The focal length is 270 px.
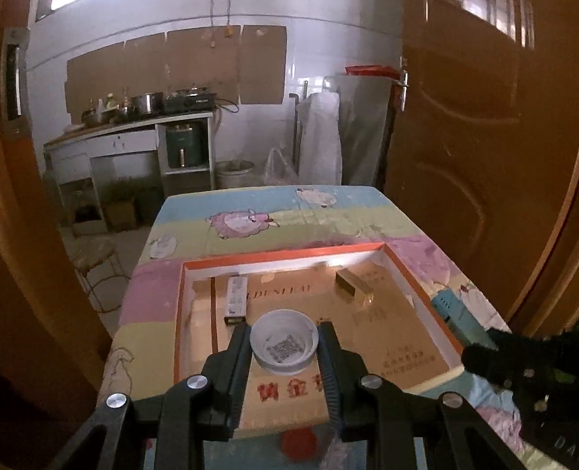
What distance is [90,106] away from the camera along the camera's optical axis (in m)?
1.567

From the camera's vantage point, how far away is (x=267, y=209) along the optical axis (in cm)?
55.8

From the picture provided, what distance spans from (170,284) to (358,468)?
1.057 feet

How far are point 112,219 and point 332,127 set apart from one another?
158.0cm

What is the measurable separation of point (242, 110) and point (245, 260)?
6.143 feet

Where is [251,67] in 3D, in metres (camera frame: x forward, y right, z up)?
(1.769, -0.279, 1.285)

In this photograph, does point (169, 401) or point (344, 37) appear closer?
point (169, 401)

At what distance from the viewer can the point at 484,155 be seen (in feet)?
1.947

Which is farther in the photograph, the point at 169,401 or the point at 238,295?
the point at 238,295

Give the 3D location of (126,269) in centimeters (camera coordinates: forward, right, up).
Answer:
(134.7, -93.5, -18.1)

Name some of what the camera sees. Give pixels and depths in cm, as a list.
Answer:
- white round cap (283, 342): 11.3 cm
- small gold block (352, 288): 33.9 cm
- shallow cardboard box lid (417, 291): 32.9 cm

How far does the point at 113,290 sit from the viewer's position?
118.7 cm

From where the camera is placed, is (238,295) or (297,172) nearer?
(238,295)

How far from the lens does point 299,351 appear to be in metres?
0.109

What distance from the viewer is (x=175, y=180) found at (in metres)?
1.686

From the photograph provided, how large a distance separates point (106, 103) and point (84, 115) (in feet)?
0.749

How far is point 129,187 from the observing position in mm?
1723

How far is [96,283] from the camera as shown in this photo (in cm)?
121.0
